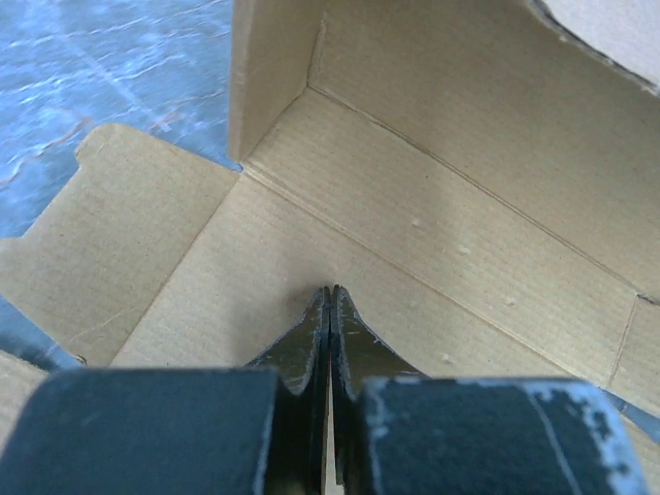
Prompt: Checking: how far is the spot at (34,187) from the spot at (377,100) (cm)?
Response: Straight line: 13.1 centimetres.

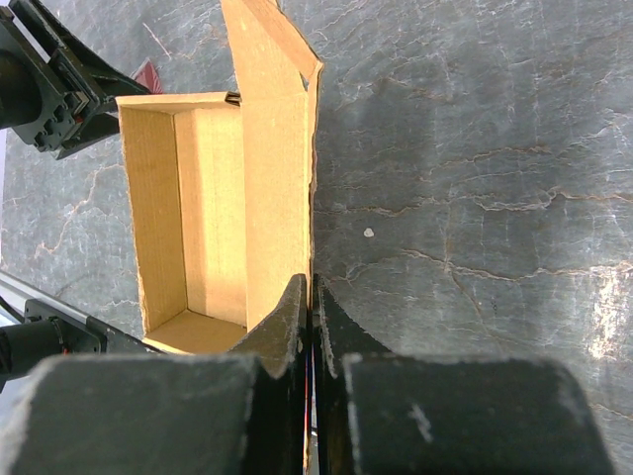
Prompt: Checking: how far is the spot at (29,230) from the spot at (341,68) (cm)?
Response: Straight line: 52.8 centimetres.

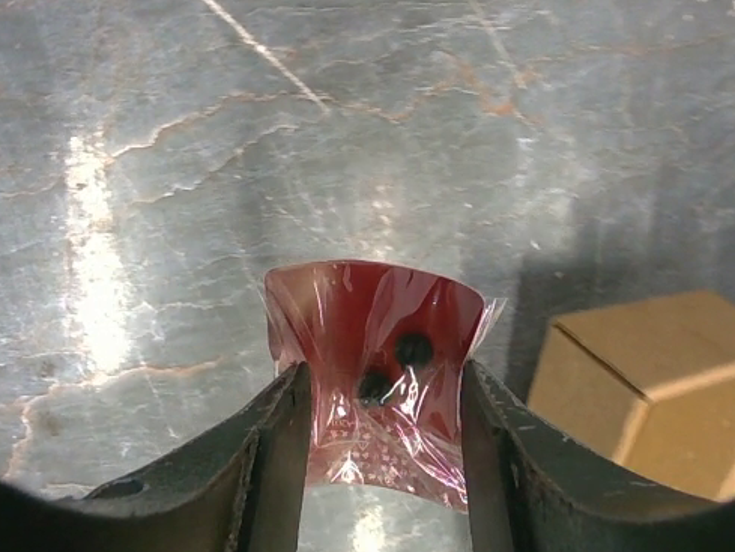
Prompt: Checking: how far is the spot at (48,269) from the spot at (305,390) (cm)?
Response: Straight line: 15.2 centimetres.

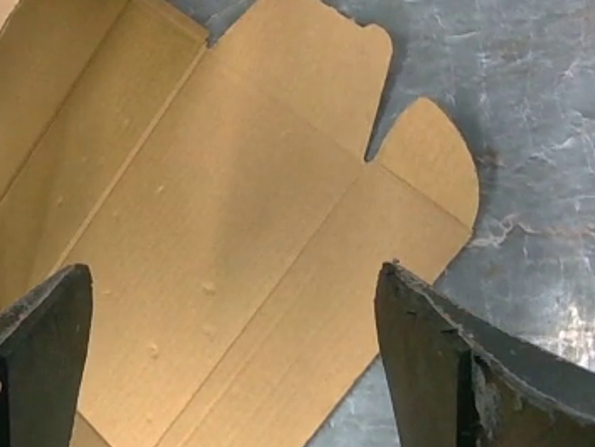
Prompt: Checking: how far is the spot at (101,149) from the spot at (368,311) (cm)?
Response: Straight line: 14.4 centimetres.

